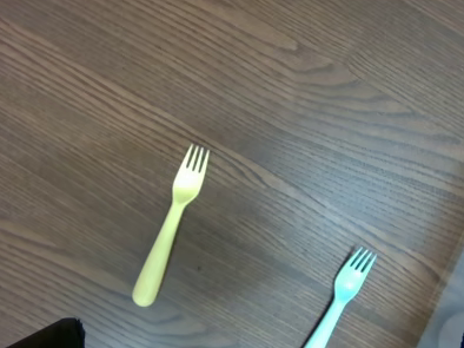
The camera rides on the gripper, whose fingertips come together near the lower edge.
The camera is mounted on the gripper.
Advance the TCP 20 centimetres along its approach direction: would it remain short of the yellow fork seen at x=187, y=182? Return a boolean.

True

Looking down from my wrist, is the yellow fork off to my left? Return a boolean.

True

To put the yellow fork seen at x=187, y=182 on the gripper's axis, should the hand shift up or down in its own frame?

Down

